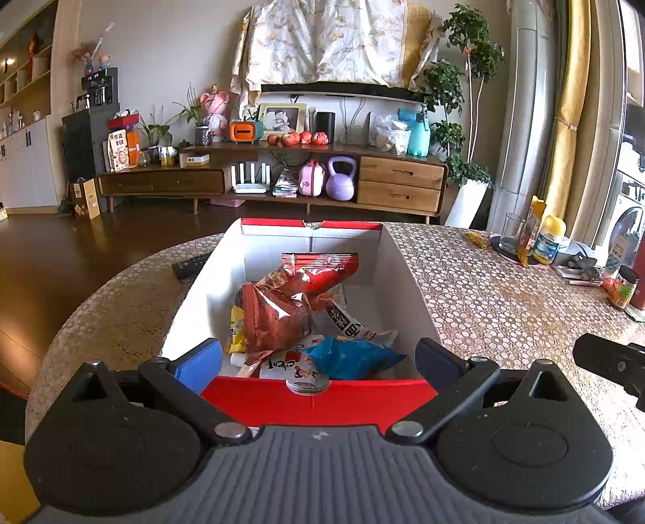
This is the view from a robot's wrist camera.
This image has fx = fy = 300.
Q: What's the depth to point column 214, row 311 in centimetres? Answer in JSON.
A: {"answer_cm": 30.9}
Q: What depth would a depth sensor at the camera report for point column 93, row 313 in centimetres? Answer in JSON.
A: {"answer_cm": 36.0}
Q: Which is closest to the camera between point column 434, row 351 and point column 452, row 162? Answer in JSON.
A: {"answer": "point column 434, row 351"}
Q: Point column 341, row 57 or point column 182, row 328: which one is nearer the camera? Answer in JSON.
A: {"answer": "point column 182, row 328"}
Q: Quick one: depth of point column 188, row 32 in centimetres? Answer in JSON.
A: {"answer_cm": 149.1}
